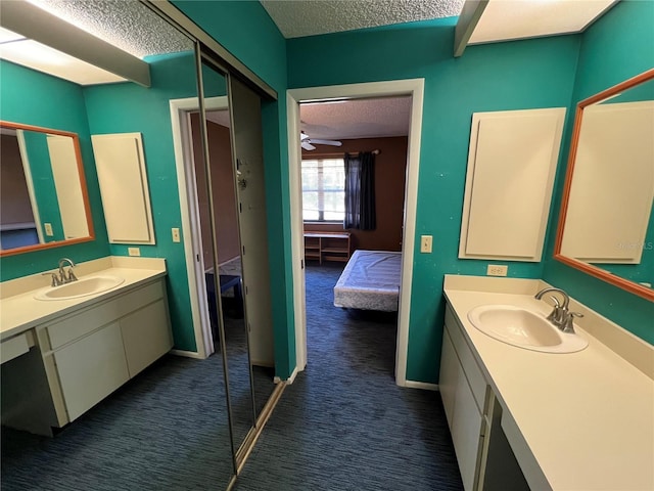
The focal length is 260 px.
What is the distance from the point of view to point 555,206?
1.58m

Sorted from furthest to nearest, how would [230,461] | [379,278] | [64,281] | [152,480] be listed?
1. [379,278]
2. [230,461]
3. [152,480]
4. [64,281]

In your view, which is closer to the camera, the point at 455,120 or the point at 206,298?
the point at 206,298

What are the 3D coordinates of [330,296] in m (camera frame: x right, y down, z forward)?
(0.05, 0.76, 3.96)

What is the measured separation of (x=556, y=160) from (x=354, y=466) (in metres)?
2.12

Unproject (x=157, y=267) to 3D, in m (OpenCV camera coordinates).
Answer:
(-0.72, 0.09, 1.12)

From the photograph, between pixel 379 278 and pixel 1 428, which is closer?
pixel 1 428

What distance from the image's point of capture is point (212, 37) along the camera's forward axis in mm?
1053

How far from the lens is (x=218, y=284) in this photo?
1244 mm

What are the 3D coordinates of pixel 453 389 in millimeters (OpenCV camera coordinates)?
(744, 846, 1550)

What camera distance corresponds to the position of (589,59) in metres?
1.37

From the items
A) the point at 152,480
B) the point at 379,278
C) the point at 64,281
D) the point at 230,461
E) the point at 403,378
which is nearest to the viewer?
the point at 64,281

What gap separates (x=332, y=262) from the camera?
5.79m

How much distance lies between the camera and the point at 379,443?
1625 millimetres

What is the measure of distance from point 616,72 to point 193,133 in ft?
6.20

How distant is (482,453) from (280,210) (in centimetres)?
163

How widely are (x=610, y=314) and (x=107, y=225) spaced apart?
206 centimetres

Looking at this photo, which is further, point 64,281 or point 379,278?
point 379,278

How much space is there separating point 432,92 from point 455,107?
0.55 feet

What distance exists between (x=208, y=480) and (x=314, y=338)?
1566mm

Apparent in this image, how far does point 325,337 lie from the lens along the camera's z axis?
9.33ft

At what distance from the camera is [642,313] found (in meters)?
1.01

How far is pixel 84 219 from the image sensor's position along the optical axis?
0.88 metres
